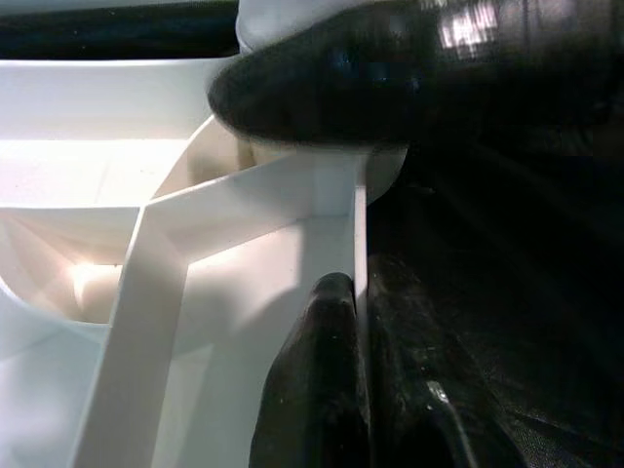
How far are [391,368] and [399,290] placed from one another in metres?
0.017

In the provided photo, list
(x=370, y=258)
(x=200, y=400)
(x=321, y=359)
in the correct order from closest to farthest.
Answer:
(x=321, y=359)
(x=370, y=258)
(x=200, y=400)

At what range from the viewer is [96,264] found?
0.171 metres

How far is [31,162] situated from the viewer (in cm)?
20.3

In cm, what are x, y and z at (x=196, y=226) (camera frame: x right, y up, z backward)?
(-4.1, 0.3, -13.8)

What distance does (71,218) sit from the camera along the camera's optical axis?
0.142m

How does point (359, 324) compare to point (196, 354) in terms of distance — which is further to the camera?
point (196, 354)

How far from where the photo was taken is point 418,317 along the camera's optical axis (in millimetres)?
68

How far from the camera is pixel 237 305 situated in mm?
139

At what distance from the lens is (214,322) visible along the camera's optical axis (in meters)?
0.137

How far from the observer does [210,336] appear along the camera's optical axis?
133 millimetres

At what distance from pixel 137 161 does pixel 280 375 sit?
0.173 metres

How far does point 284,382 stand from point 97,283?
137 mm

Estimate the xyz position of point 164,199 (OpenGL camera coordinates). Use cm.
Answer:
(-4.7, 1.2, -12.4)

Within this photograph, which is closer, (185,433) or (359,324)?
(359,324)

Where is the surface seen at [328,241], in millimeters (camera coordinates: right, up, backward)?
(5, -2, -148)

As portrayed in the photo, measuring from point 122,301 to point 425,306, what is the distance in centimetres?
8.2

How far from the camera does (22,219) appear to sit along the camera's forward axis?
0.467 ft

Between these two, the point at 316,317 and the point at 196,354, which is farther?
the point at 196,354

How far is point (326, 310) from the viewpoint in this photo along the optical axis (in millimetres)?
71

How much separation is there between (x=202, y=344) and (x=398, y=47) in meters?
0.107

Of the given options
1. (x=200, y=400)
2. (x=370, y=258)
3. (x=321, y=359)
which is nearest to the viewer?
(x=321, y=359)

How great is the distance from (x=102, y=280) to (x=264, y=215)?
7.8 cm
